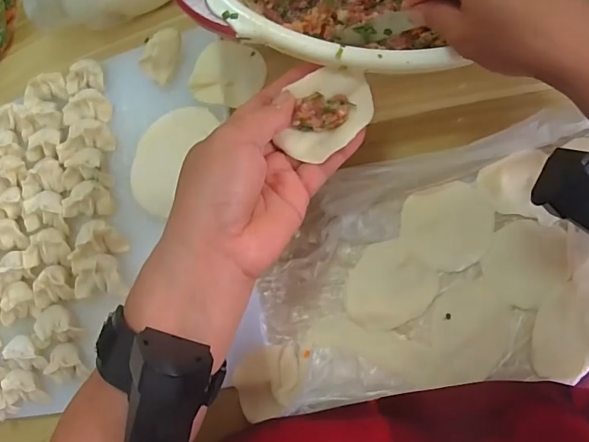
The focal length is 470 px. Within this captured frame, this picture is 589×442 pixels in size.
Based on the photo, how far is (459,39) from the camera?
9.03 inches

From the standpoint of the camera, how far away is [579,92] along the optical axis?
0.191 m

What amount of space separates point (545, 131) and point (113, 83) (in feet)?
1.196

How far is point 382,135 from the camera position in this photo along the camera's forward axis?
376 millimetres

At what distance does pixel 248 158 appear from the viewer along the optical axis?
0.823 feet

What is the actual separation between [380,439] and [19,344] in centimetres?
29.9

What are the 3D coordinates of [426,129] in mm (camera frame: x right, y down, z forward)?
(106, -76, 369)

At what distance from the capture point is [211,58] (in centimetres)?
38.8

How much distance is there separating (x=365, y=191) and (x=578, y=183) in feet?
0.533

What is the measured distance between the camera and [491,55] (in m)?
0.219

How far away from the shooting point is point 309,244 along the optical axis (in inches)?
13.79

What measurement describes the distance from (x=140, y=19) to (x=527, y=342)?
46.9 cm

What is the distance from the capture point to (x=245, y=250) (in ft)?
0.828

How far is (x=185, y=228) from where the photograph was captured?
0.237m

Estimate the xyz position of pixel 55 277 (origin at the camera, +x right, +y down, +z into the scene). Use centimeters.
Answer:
(-19.2, 4.1, 33.7)

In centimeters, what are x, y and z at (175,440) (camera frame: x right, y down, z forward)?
(-6.2, 10.6, 20.9)
